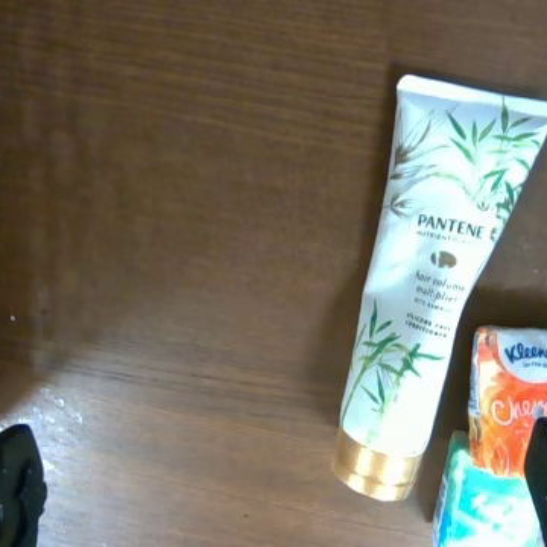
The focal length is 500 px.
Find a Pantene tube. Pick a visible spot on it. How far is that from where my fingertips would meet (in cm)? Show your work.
Where the fingertips would meet: pixel (282, 449), depth ≈ 9.5 cm
Pantene tube: pixel (470, 131), depth ≈ 23.4 cm
Ahead = object depth - fingertip depth = 23.4 - 9.5 = 13.9 cm
Right of the fingertips ≈ 8.8 cm
Down from the fingertips ≈ -10.2 cm
Straight-line distance = √(ahead² + right² + down²) = √(13.9² + 8.8² + (-10.2)²) = 19.4 cm
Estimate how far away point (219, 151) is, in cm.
27.2
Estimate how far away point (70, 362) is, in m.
0.317
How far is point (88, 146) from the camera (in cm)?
28.0
